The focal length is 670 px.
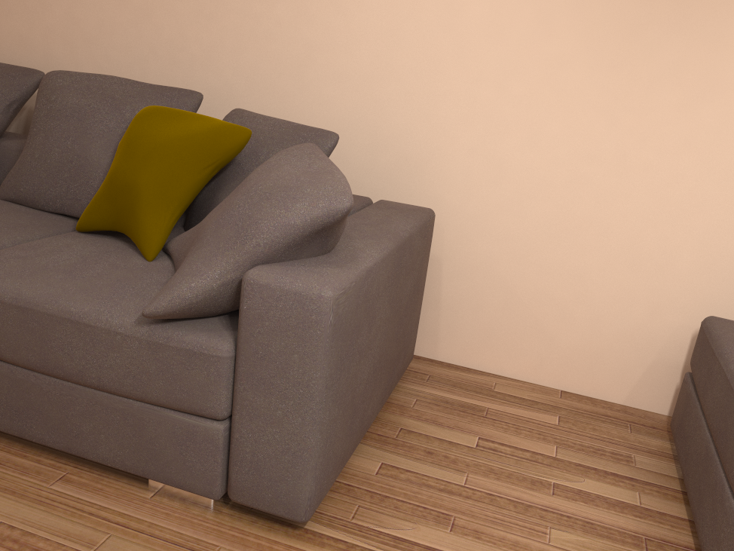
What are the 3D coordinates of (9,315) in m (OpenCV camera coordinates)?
(-1.05, 0.12, 1.95)

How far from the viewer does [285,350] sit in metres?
1.71

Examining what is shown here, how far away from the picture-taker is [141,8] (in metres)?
3.16

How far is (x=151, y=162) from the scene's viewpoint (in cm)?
225

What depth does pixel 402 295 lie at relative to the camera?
2.42 metres

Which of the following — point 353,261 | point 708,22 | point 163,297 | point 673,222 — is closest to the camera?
point 163,297

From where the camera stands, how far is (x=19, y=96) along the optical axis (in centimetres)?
303

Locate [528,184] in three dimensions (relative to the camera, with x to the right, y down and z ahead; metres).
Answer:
(0.68, -0.39, 2.84)

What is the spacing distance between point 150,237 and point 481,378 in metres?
1.60

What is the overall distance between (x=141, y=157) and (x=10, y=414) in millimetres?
921

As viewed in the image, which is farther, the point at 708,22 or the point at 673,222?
the point at 673,222

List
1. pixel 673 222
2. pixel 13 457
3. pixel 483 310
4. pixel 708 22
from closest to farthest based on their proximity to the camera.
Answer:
pixel 13 457 → pixel 708 22 → pixel 673 222 → pixel 483 310

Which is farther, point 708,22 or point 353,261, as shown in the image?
point 708,22

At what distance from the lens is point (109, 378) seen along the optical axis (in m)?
1.90

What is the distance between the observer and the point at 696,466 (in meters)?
2.19

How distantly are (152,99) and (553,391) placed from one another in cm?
212

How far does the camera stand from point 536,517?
2.11 metres

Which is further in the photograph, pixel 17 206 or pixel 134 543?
pixel 17 206

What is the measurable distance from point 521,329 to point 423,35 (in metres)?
1.34

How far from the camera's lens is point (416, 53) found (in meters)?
2.84

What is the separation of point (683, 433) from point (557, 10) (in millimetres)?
1680

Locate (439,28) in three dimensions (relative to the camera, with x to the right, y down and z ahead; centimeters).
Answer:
(30, -103, 278)

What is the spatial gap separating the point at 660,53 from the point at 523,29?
1.73 ft
